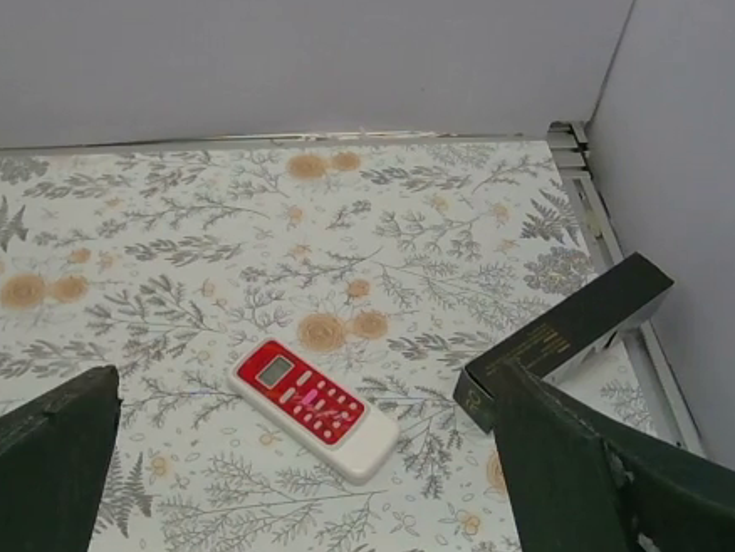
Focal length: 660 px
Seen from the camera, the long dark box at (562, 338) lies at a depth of 49 centimetres.
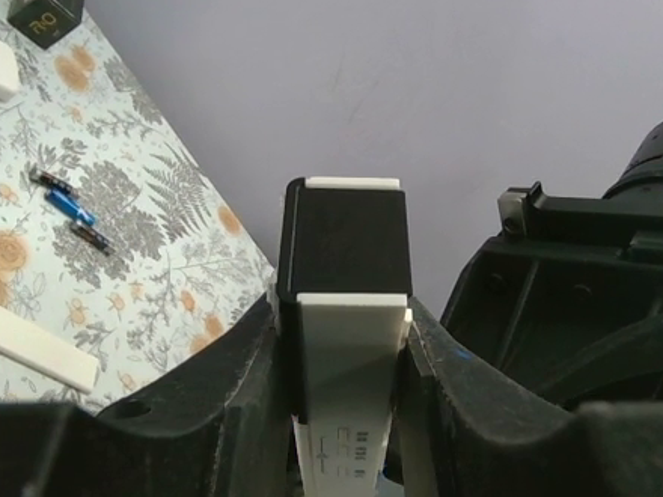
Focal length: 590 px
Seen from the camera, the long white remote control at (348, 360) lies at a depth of 11 centimetres.
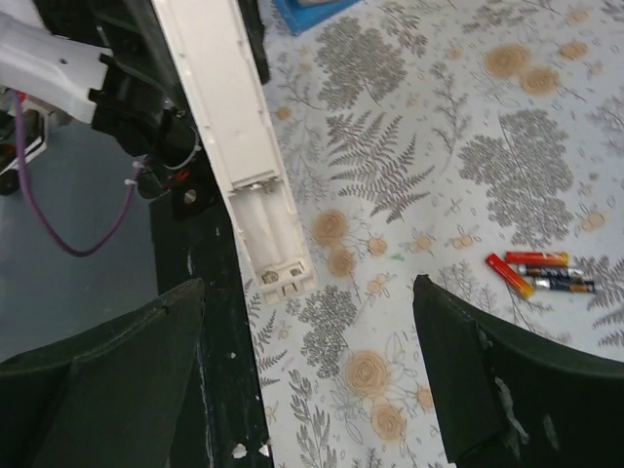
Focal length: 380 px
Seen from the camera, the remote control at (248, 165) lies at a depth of 16 centimetres.
